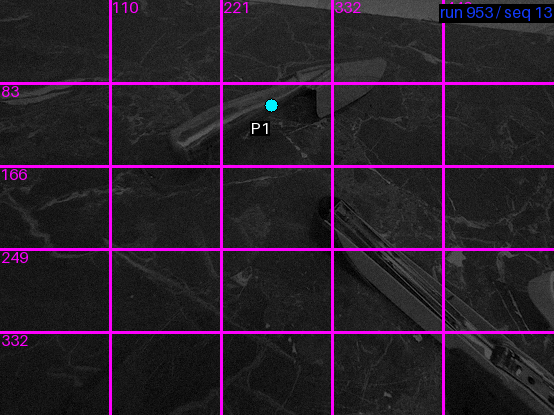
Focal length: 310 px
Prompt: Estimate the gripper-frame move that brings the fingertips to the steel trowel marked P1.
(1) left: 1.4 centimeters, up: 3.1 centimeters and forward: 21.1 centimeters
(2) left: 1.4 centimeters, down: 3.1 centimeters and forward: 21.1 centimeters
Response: (1)

